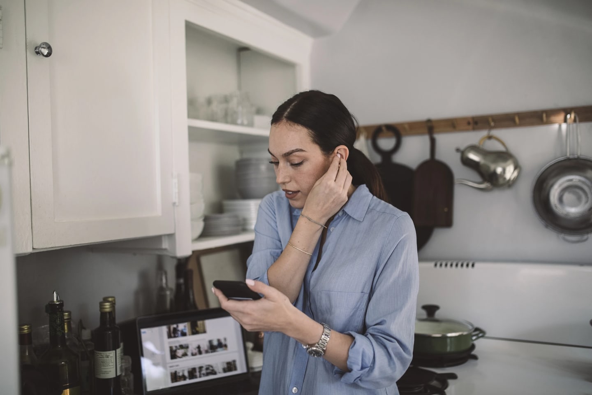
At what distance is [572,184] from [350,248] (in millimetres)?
1080

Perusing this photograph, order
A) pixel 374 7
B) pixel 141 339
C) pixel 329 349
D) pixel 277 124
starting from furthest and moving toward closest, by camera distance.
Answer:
pixel 374 7 > pixel 141 339 > pixel 277 124 > pixel 329 349

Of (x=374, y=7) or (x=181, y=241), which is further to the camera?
(x=374, y=7)

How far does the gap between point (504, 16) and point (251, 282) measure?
1.63 metres

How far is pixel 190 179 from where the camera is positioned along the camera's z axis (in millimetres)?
1640

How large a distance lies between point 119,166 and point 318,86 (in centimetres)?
131

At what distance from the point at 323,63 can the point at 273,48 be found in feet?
1.35

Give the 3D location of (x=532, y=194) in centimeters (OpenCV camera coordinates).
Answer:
(93, -1, 188)

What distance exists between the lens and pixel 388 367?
3.46 feet

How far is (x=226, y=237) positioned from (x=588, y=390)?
1275mm

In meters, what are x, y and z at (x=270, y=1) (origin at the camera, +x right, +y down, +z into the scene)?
(-0.10, -0.74, 1.80)

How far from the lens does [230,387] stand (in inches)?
60.6

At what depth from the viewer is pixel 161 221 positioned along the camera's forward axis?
1.45 m

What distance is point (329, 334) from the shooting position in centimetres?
104

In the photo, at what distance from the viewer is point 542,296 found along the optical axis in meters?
1.79

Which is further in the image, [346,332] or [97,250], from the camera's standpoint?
[97,250]

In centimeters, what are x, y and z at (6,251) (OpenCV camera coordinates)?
(-42, 8, 70)

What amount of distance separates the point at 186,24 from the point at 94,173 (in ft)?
2.17

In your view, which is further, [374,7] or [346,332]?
[374,7]

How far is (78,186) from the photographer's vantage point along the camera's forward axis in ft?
3.92

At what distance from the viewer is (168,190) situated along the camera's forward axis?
148 cm

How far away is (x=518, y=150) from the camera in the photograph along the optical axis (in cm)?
192

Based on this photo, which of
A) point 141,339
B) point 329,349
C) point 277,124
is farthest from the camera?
point 141,339
